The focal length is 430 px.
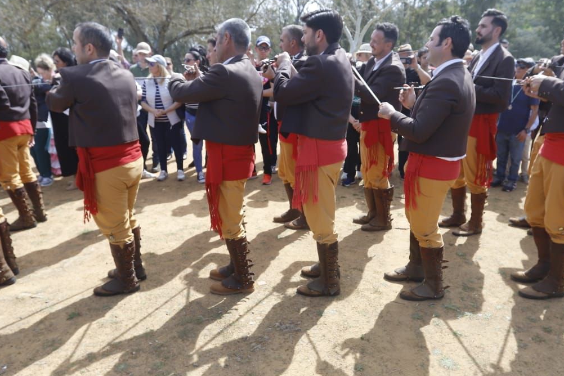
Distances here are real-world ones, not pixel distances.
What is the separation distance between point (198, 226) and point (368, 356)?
3.08m

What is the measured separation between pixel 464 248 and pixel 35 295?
167 inches

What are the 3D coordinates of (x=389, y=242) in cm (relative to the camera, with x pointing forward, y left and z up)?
(475, -121, -62)

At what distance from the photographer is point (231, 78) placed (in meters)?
3.18

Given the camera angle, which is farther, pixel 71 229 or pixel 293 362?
pixel 71 229

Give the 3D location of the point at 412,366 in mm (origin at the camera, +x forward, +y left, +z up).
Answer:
(2804, -882, -1199)

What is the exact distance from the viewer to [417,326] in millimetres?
3225

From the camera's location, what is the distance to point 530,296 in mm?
3532

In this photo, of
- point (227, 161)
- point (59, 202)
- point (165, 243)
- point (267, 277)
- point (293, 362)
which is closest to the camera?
point (293, 362)

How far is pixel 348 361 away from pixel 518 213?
13.2 ft

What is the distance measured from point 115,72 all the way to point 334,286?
2.51 m

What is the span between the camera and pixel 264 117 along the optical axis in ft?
24.5

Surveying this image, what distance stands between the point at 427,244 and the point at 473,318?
0.68 meters

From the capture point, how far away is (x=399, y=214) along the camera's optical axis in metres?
5.62

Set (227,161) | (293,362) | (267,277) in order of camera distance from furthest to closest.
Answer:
(267,277) > (227,161) > (293,362)

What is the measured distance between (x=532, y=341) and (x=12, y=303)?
4.20 meters

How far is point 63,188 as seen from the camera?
7232 mm

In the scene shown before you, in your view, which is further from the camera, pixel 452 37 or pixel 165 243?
pixel 165 243

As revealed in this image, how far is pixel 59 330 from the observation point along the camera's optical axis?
3.37m

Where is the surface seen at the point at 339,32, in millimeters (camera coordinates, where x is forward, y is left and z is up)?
(3405, -460, 1212)

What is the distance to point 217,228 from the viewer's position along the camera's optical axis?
3661 millimetres

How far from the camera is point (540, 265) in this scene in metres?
3.81
